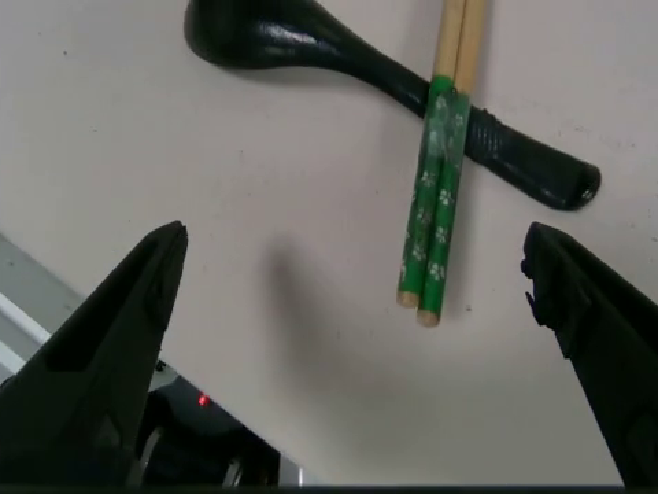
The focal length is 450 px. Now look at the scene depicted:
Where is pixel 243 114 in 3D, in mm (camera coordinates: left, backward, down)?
(35, -182, -54)

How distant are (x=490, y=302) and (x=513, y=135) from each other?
62 mm

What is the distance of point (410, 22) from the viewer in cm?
18.0

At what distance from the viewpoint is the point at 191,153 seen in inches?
7.18

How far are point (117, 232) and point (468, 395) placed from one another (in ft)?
0.494

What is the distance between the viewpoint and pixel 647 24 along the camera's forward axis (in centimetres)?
17.3

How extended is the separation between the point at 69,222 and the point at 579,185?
19.9cm

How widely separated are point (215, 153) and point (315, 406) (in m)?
0.107

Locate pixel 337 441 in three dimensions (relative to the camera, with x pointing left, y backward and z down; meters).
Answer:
(-0.003, -0.162, 0.071)

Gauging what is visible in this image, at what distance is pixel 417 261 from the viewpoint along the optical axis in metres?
0.139

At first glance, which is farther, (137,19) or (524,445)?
(137,19)

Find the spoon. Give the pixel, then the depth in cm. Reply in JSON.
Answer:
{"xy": [302, 40], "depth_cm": 15.8}

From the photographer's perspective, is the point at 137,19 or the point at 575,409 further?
the point at 137,19

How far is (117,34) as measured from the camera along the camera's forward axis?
19.3 centimetres

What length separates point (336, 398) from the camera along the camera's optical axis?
0.539ft

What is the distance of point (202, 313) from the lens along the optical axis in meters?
0.173

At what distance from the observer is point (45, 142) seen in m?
0.190
